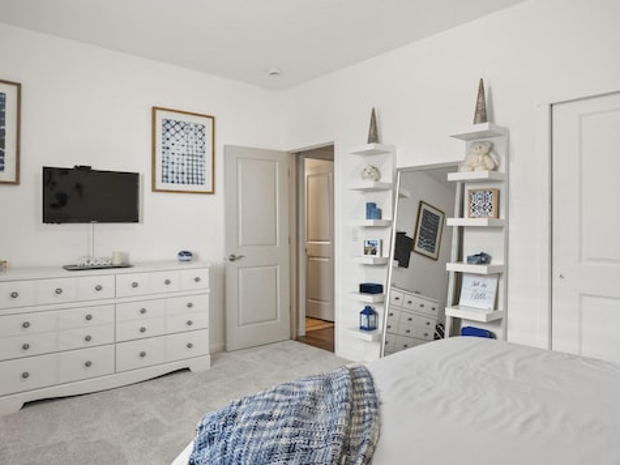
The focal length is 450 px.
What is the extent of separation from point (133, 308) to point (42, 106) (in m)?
1.72

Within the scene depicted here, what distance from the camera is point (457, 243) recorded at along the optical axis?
10.9ft

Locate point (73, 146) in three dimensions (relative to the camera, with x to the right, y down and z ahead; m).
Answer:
(-1.91, -0.69, 3.65)

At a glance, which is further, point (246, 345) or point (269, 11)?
point (246, 345)

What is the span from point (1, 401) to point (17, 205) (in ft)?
4.60

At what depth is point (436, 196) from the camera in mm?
3505

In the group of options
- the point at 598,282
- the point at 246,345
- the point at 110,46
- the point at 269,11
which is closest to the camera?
the point at 598,282

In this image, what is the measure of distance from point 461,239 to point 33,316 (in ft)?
10.0

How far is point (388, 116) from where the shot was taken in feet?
12.7

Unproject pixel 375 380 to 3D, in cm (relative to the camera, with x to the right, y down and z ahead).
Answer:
(23, 51, 155)

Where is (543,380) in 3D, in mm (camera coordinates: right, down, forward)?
(811, 515, 1549)

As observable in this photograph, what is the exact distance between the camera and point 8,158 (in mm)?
3353

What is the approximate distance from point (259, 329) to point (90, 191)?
82.1 inches

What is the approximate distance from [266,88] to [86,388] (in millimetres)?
3327

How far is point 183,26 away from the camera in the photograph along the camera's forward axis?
3.39 meters

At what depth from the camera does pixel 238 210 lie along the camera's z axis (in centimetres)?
456

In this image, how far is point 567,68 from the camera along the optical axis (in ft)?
9.14

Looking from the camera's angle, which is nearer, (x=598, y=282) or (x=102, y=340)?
(x=598, y=282)

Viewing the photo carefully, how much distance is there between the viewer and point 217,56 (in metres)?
3.99

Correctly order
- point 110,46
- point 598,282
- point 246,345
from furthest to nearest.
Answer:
1. point 246,345
2. point 110,46
3. point 598,282

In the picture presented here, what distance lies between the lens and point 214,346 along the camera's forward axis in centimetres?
441

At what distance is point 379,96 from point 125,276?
257 centimetres

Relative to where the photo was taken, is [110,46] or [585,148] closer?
[585,148]
